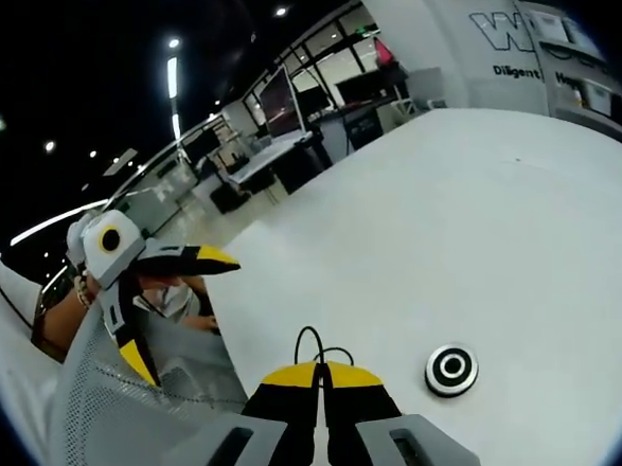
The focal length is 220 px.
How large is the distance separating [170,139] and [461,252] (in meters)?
5.76

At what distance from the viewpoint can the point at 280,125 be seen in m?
0.73

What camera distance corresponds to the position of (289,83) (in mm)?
537

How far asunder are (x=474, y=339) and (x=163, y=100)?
453.5cm

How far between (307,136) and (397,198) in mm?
372

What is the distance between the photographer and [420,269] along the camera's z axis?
22.9 centimetres

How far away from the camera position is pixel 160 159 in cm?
408.1

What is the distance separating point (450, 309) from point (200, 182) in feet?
12.74

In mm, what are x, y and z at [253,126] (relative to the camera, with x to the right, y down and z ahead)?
(-1401, -2604, 4905)

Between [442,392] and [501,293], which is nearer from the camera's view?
[442,392]

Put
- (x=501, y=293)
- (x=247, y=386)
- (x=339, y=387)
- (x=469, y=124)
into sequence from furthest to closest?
(x=469, y=124)
(x=247, y=386)
(x=501, y=293)
(x=339, y=387)

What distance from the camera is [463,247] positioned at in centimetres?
22.0

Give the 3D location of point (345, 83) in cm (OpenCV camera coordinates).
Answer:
(48.8, -227.2, 280.0)

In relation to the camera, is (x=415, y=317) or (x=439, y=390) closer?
(x=439, y=390)

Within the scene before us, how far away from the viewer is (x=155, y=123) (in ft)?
10.72

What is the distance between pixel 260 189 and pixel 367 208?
3.46 m

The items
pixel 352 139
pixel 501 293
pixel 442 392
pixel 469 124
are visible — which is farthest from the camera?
pixel 352 139

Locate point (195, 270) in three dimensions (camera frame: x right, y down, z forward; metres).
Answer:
(-0.125, 0.038, 0.216)

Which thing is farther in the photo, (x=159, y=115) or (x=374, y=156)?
(x=159, y=115)

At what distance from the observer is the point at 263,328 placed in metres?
0.26

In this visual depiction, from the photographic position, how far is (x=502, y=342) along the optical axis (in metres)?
0.12

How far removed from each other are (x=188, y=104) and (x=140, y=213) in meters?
2.63

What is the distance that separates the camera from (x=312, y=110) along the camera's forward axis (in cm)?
242.1
